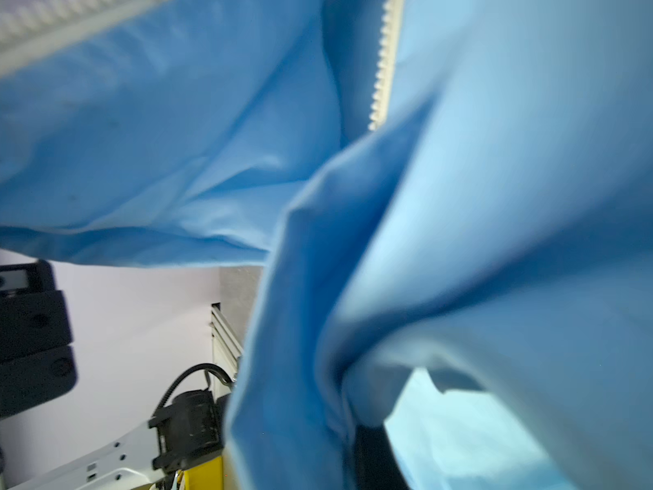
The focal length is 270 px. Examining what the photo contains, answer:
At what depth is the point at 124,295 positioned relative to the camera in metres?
0.614

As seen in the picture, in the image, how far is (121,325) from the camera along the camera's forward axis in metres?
0.621

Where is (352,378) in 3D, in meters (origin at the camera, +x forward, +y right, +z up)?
(0.086, 0.009, -0.039)

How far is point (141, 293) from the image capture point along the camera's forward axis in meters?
0.630

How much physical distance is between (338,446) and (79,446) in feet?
2.745

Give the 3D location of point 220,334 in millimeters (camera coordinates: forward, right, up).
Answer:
(680, -250, -197)

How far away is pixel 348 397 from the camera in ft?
0.269

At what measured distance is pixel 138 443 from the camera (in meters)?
0.379

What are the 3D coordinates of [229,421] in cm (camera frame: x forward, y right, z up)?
(6.9, -2.3, -3.9)

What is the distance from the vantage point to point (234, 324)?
594mm

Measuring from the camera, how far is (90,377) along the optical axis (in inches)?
24.00

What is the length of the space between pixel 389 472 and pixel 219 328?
69.3cm

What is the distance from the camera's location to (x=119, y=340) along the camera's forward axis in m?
0.624

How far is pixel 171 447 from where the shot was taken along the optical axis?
0.384 meters
